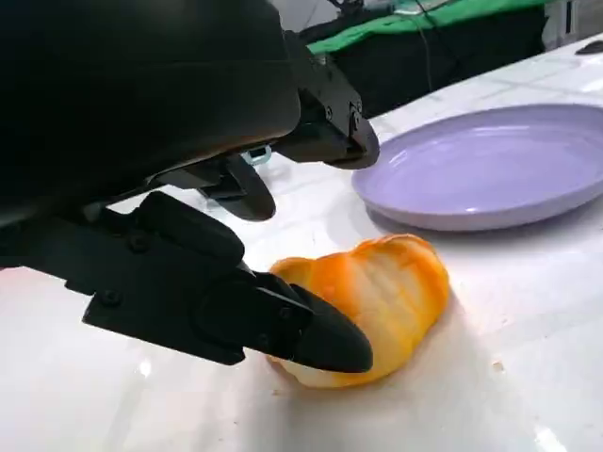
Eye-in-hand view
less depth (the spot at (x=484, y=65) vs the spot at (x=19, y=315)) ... The spot at (x=19, y=315)
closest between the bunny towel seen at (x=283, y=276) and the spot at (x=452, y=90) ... Not visible
